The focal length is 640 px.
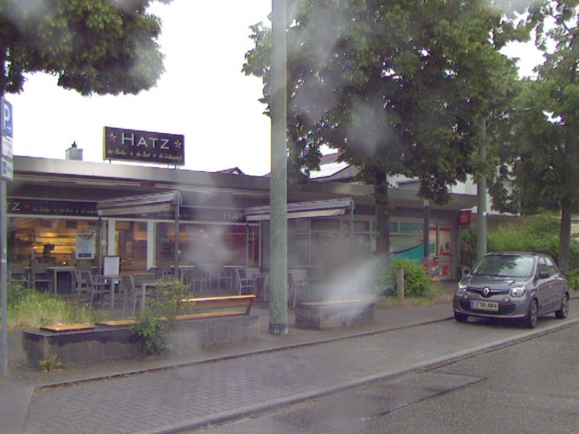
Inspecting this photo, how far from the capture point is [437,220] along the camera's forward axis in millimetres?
30484

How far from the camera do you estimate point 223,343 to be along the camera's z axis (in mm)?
9879

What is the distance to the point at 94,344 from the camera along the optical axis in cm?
829

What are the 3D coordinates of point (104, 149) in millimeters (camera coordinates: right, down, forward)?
(-5722, -2008, 19467)

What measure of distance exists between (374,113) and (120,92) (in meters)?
8.34

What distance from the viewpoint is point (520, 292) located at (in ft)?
45.2

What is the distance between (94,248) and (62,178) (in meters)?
3.36

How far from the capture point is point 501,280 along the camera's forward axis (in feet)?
45.6

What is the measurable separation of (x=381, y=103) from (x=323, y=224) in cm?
775

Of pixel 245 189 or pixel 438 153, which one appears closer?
pixel 438 153

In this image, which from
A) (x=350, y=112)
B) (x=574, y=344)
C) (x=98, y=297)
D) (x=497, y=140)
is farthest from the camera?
(x=497, y=140)

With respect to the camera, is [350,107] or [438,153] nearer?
[350,107]

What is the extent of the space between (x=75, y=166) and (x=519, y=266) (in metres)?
12.4

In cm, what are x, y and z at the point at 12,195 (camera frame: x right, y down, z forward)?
(-844, -64, 1899)

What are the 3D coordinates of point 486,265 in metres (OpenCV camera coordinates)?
(4.72, 1.14, 15.86)

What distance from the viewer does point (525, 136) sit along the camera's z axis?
973 inches

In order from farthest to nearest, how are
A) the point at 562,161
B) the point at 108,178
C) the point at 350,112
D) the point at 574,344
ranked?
the point at 562,161
the point at 108,178
the point at 350,112
the point at 574,344

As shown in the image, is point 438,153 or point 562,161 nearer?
point 438,153

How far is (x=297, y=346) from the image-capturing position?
1001cm

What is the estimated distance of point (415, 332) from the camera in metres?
12.0

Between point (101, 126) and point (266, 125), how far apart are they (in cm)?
961

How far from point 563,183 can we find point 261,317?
16.2 metres

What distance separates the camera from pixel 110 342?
8.55 meters
